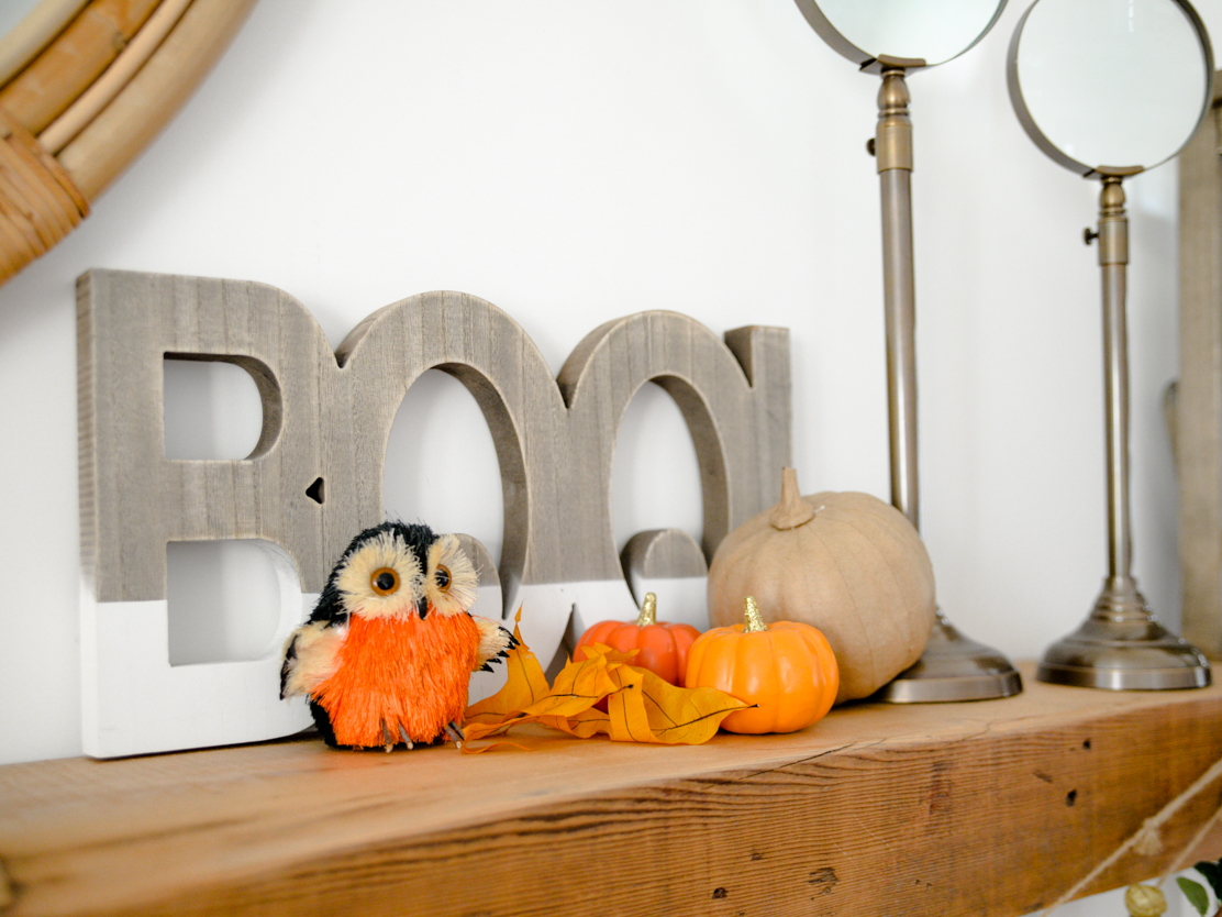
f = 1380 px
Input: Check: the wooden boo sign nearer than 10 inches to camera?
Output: no
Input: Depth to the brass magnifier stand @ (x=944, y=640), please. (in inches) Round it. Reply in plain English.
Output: In this image, the depth of the brass magnifier stand @ (x=944, y=640) is roughly 32 inches.
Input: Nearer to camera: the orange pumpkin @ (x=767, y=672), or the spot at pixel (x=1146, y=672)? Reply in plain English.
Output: In this photo, of the orange pumpkin @ (x=767, y=672) and the spot at pixel (x=1146, y=672), the one closer to the camera is the orange pumpkin @ (x=767, y=672).
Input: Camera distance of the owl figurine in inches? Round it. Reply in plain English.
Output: The owl figurine has a depth from the camera of 25 inches.
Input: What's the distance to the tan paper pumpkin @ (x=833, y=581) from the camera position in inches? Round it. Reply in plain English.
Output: Judging by eye, the tan paper pumpkin @ (x=833, y=581) is 29 inches from the camera.
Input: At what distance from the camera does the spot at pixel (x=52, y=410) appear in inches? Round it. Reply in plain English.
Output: Judging by eye, the spot at pixel (x=52, y=410) is 26 inches from the camera.
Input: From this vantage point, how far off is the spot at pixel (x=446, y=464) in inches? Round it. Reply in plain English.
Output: Relative to the camera, the spot at pixel (x=446, y=464) sits at a depth of 30 inches.
